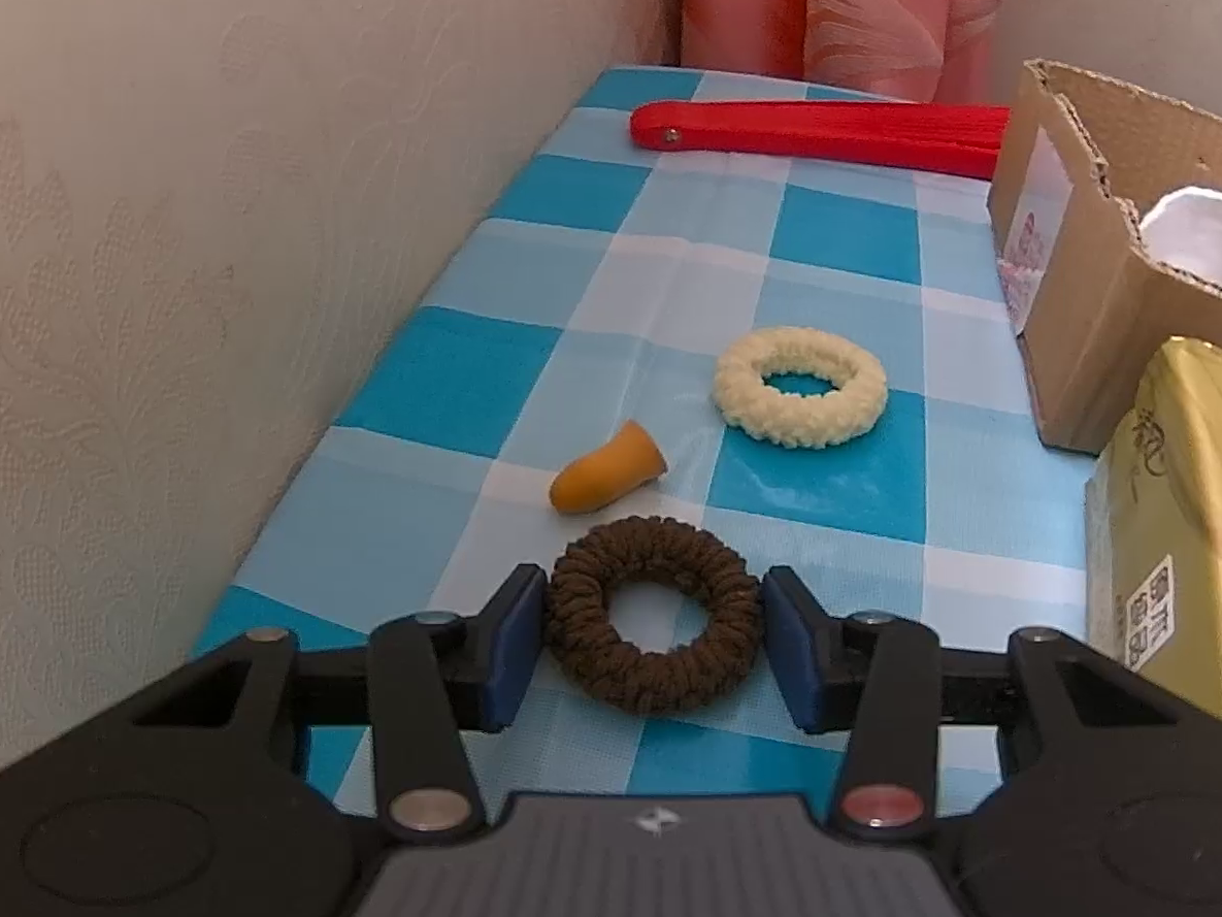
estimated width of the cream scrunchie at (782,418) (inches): 1.9
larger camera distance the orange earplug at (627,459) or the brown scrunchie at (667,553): orange earplug
